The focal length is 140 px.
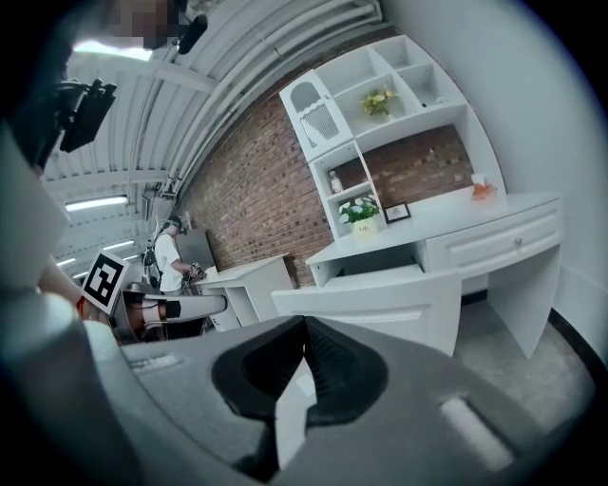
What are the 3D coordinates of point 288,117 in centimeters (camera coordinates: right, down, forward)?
(-15.7, -118.5, 109.3)

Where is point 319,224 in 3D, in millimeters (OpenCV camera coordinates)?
(123, -155, 1191)

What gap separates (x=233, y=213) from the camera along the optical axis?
169.1 centimetres

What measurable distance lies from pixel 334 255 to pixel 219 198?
6.376ft

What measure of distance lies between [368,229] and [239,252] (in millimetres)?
1643

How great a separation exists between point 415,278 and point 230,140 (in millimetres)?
2202

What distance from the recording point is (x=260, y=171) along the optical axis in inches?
53.41

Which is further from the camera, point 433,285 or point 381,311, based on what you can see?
point 381,311

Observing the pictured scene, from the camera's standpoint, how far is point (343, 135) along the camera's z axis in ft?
2.147

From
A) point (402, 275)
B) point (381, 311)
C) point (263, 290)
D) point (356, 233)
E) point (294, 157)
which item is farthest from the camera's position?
point (294, 157)

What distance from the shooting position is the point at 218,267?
2.173 meters

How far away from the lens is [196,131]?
1380mm

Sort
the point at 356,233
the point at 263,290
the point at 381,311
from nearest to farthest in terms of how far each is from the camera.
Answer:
the point at 381,311, the point at 356,233, the point at 263,290

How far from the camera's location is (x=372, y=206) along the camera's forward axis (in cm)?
61.9

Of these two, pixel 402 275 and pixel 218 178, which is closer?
pixel 402 275

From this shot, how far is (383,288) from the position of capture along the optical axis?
0.216 metres

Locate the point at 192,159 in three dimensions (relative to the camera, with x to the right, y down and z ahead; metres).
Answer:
(-1.722, -1.274, 1.683)

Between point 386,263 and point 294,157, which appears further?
point 294,157

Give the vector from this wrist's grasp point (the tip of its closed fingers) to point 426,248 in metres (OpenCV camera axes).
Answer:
(0.343, -0.039, 0.224)

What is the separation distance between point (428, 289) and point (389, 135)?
0.904 meters

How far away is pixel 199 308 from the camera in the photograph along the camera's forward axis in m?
0.148

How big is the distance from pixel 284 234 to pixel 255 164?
2.713ft

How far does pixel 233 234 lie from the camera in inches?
69.97

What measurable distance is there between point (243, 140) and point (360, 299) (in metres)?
1.915

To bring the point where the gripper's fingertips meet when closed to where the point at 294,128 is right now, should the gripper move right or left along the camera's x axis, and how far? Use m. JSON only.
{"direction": "left", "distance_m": 0.057}

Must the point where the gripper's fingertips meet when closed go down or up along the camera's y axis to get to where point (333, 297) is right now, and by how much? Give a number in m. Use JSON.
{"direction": "down", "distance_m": 0.053}

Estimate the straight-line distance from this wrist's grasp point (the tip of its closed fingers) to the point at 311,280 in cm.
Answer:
127.7
